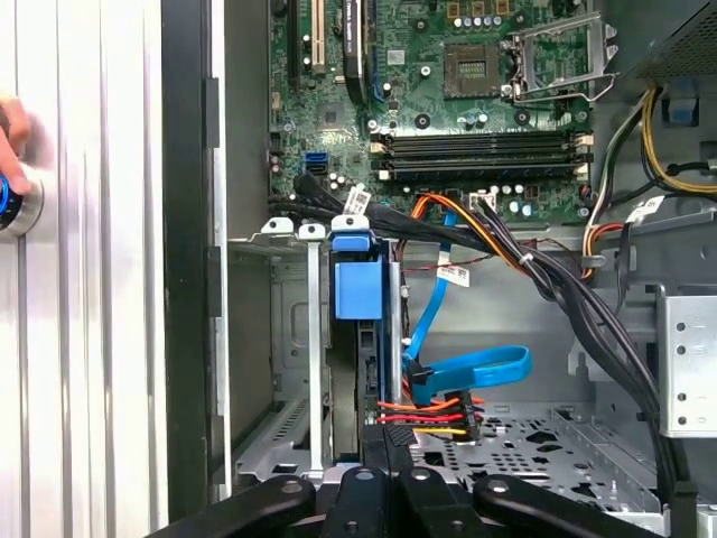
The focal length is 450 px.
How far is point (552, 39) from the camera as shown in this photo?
331 millimetres

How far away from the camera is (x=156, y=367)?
0.379 metres

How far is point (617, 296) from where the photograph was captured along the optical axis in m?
0.271

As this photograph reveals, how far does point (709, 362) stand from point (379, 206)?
18.0 centimetres

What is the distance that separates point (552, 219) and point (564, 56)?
123 mm

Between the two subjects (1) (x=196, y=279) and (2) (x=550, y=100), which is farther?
(2) (x=550, y=100)

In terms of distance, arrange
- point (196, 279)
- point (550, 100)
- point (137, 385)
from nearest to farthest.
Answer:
point (196, 279) → point (550, 100) → point (137, 385)

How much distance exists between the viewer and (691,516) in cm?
18.2

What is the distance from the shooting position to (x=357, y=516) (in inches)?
3.77

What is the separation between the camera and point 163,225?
195 millimetres

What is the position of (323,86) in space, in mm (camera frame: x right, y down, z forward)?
(-26, -147, 348)

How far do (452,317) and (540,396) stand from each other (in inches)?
3.65

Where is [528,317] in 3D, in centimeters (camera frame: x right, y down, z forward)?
(13.6, 3.4, 35.1)

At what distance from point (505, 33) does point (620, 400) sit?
280 millimetres

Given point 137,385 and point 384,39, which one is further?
point 137,385

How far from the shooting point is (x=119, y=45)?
38.4cm

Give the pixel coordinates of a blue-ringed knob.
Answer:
(12,198)

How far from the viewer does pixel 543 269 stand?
0.279 metres
